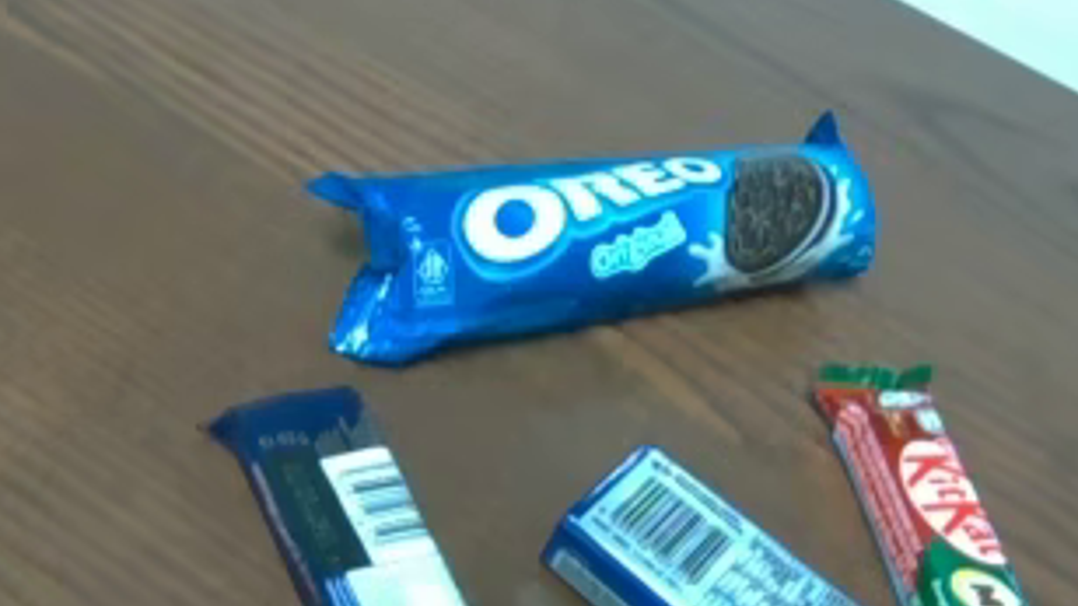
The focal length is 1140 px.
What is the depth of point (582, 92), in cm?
42.3
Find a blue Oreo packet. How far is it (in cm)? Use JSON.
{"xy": [537, 246], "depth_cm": 29.8}
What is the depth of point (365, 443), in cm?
26.2
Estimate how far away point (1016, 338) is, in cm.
40.1
